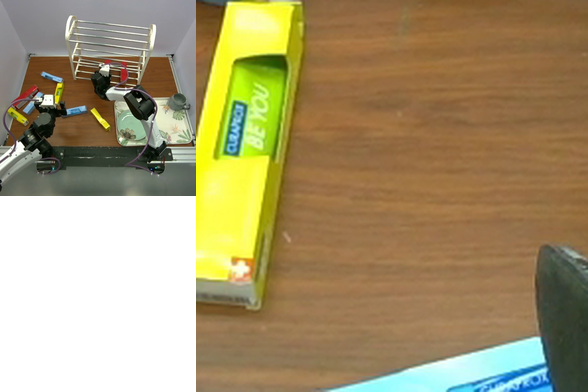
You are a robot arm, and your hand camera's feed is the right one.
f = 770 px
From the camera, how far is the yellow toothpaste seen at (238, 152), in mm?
357 millimetres.
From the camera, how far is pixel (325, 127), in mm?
403 millimetres.
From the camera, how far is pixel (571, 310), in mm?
129 millimetres.
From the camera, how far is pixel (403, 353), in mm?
345 millimetres.
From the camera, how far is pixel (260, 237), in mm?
339 millimetres.
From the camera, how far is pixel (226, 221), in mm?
334 millimetres.
